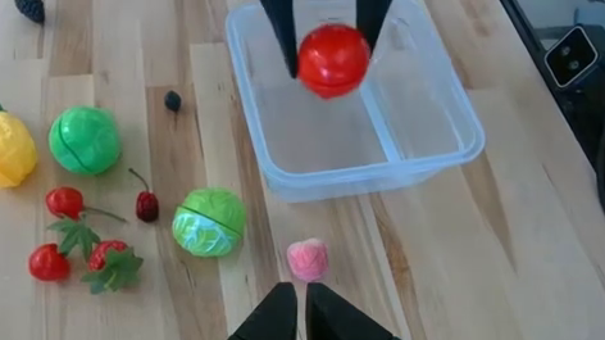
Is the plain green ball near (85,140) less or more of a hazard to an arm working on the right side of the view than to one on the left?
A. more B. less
B
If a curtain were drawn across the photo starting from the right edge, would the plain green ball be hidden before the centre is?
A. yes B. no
B
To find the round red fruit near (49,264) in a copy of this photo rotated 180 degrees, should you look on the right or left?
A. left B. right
B
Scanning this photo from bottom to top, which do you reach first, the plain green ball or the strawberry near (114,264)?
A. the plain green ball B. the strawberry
B
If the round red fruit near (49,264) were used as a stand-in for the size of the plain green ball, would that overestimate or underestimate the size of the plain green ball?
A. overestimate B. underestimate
B
